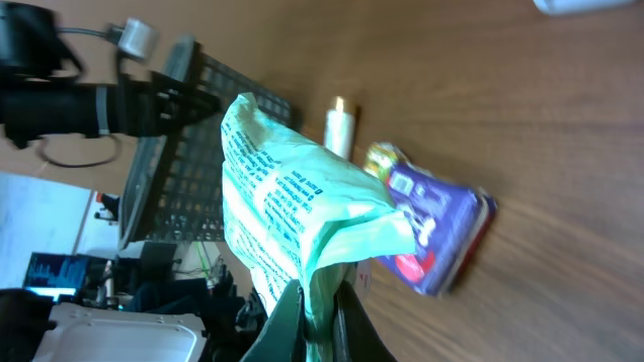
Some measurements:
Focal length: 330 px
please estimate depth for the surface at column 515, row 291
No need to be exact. approximately 33 cm
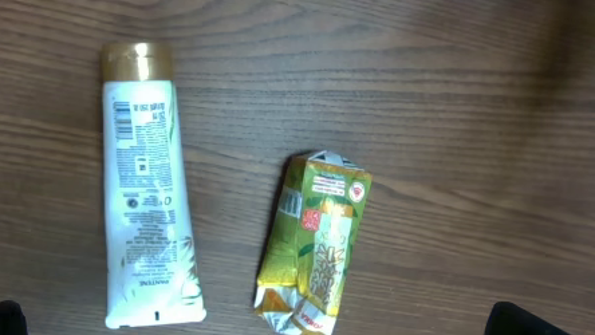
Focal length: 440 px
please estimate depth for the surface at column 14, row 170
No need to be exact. approximately 30 cm
